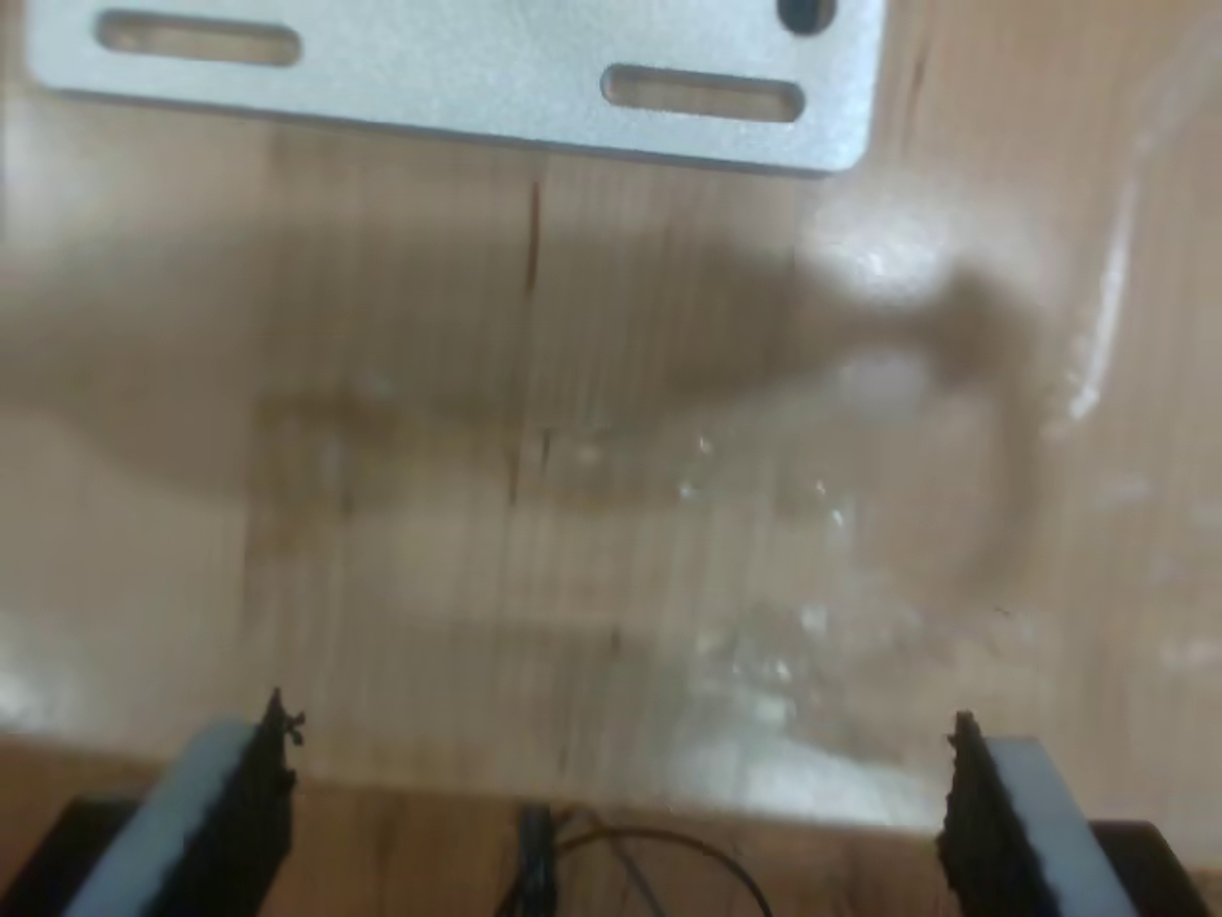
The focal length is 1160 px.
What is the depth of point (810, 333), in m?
0.173
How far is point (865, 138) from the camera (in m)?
0.163
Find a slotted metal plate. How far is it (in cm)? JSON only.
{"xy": [459, 65], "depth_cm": 16.1}
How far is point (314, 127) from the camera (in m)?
0.166
